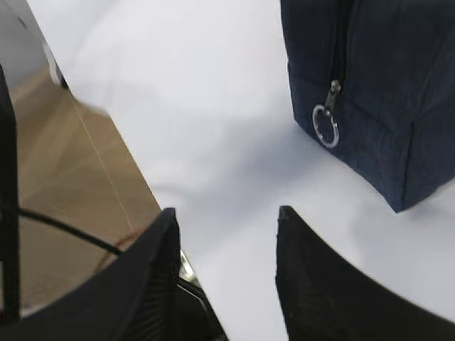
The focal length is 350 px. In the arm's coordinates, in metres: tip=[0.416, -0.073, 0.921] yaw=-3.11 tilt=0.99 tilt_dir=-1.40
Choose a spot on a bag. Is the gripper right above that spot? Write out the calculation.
Bag: pixel (383, 93)
Where the gripper would land: (265, 302)
Error right in the picture ≈ 0.081 m
Error up in the picture ≈ 0.087 m
Picture right, in the arm's axes = (cos(yaw), sin(yaw)) = (cos(-3.11), sin(-3.11)) = (-1.000, -0.032)
Picture up, in the arm's axes = (-sin(yaw), cos(yaw)) = (0.032, -1.000)
Move = error right · picture right + error up · picture up = 0.081 · (-1.000, -0.032) + 0.087 · (0.032, -1.000) = (-0.078, -0.090) m
Goal = tip + move = (0.416, -0.073) + (-0.078, -0.090) = (0.338, -0.163) m
Length of the move = √((-0.078)² + (-0.090)²) = 0.119 m
Lined up (within 0.02 m)? 0.119 ≥ 0.02, so no
